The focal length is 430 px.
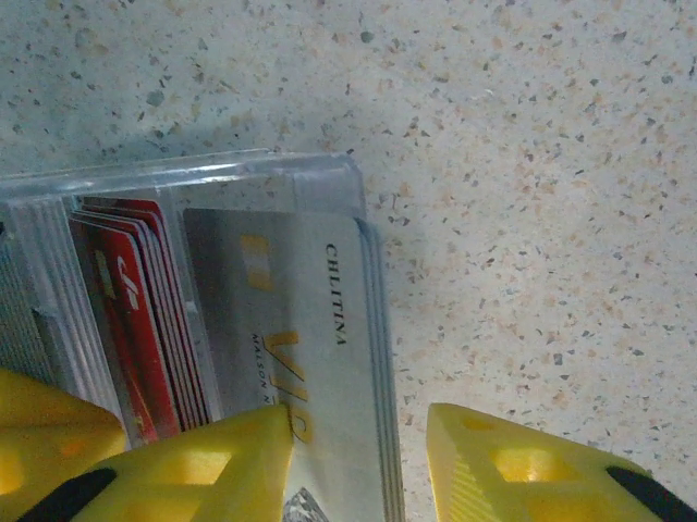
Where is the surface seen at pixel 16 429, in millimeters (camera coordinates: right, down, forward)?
(-59, 29, 74)

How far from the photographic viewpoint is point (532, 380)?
15.0 cm

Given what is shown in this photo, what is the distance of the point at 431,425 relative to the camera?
9.0 cm

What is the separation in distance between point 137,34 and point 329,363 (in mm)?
107

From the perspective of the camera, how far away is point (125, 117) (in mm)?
123

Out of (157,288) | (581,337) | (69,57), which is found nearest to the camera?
(157,288)

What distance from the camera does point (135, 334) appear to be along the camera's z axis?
8.5 cm

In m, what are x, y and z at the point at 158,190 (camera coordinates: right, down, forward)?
(-0.033, -0.013, 0.073)

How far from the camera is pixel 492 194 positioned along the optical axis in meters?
0.132

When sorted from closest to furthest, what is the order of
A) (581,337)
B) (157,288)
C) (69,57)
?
(157,288)
(69,57)
(581,337)

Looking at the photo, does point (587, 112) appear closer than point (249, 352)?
No

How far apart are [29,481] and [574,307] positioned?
14.9cm

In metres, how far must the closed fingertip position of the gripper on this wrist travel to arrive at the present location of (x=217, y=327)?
0.037

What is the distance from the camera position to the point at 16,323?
0.282 feet

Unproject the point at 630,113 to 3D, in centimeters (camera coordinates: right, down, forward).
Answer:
(8.4, -4.6, 12.6)

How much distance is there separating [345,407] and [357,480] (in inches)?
0.62

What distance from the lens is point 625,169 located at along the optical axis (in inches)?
5.15

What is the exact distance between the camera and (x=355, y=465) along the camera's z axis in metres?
0.079

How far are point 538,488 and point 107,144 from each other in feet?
0.446

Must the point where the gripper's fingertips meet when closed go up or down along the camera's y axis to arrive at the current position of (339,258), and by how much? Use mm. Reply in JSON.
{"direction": "up", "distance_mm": 36}

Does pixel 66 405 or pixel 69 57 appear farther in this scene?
pixel 69 57

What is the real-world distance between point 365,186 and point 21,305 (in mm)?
90

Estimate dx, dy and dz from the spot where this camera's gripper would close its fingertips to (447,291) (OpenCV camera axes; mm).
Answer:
(31, -26, 47)

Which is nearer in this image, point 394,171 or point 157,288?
point 157,288

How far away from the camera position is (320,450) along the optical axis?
8.4cm

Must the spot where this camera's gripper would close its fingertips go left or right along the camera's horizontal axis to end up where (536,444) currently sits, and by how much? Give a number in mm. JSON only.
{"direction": "right", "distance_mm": 30}

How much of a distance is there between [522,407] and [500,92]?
0.108 metres
